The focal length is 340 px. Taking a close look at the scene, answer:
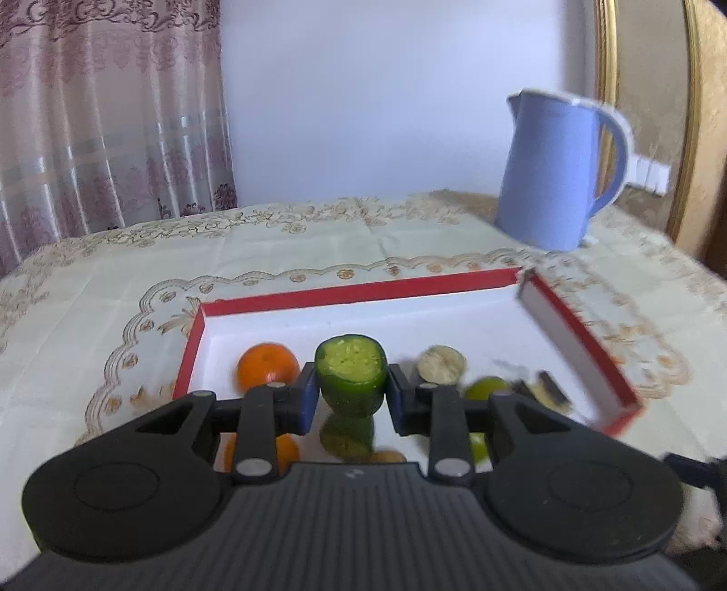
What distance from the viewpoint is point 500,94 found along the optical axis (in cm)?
84.7

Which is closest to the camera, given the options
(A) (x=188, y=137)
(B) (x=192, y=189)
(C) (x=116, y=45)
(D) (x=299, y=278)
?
(D) (x=299, y=278)

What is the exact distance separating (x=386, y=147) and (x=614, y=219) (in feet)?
2.40

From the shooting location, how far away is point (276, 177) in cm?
118.3

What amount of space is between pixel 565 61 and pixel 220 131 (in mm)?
1213

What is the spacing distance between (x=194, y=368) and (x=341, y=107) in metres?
1.01

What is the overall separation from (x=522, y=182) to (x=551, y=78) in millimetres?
671

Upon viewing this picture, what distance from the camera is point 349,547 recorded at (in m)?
0.04

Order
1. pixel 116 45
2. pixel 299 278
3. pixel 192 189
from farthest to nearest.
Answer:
pixel 192 189
pixel 116 45
pixel 299 278

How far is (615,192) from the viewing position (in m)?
0.38

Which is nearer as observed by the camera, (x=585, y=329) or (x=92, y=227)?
(x=585, y=329)

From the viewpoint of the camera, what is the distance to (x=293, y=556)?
3.9 centimetres

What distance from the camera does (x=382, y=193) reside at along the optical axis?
113.5 centimetres

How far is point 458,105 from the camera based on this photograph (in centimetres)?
90.9

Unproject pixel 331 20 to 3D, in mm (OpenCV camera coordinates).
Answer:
(-74, -856, 831)

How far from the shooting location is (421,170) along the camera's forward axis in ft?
3.49

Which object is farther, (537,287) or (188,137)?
(188,137)

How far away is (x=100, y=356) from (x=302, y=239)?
0.30 m

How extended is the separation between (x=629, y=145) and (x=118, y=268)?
2.472ft

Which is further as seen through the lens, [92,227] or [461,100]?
[461,100]

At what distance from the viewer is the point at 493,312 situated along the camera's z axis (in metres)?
0.31

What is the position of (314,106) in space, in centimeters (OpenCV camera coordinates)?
(-13.4, -60.9, 101.3)

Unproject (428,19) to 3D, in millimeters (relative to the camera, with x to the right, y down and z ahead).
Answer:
(222, -811, 766)
